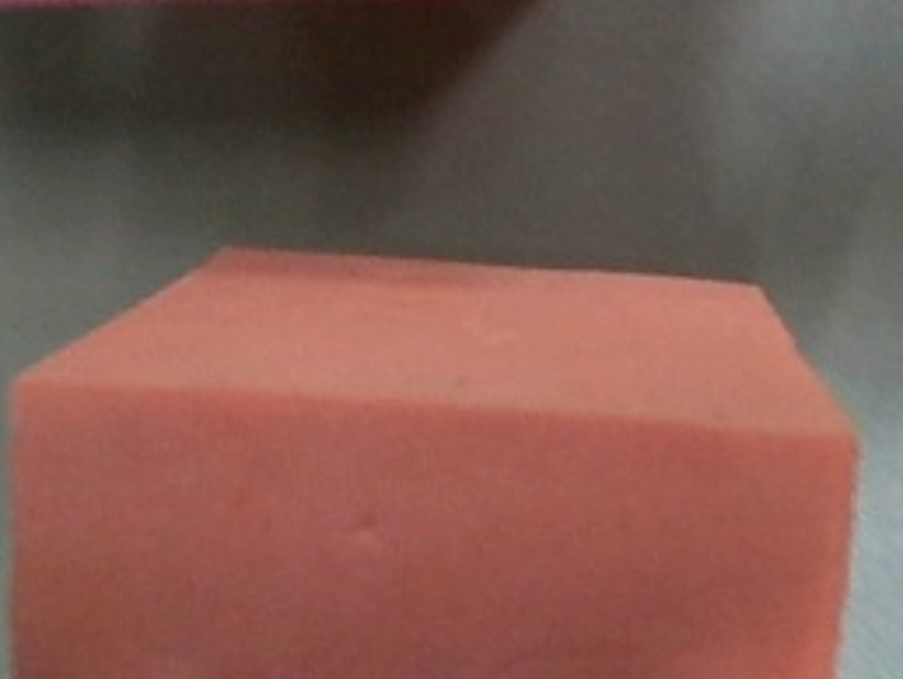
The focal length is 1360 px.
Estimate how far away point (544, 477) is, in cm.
9.5
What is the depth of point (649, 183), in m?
0.18
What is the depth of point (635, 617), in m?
0.10
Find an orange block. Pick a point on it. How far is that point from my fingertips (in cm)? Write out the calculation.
Where the fingertips would meet: pixel (461, 642), depth ≈ 16.4 cm
Orange block: pixel (428, 579), depth ≈ 9.6 cm
Forward = object depth − fingertip depth = 9.6 − 16.4 = -6.8 cm
Right of the fingertips ≈ 0.2 cm
Down from the fingertips ≈ -2.9 cm
Straight-line distance = √(forward² + right² + down²) = √((-6.8)² + 0.2² + (-2.9)²) = 7.4 cm
